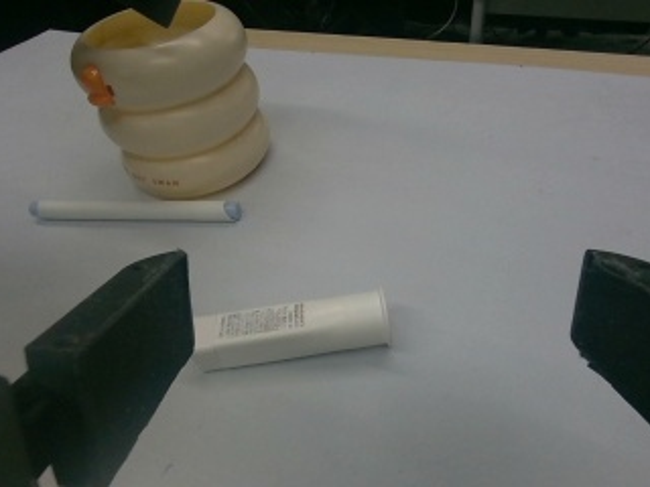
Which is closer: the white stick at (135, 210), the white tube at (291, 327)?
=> The white tube.
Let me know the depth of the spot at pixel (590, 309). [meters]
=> About 0.081 meters.
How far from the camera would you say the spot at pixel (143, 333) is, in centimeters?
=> About 7.4 centimeters.
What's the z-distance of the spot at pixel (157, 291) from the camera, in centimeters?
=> About 7.9 centimeters.
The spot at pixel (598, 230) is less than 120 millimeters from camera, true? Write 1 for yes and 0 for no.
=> 0
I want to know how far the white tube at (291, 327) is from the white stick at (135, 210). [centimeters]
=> About 15.5 centimeters.
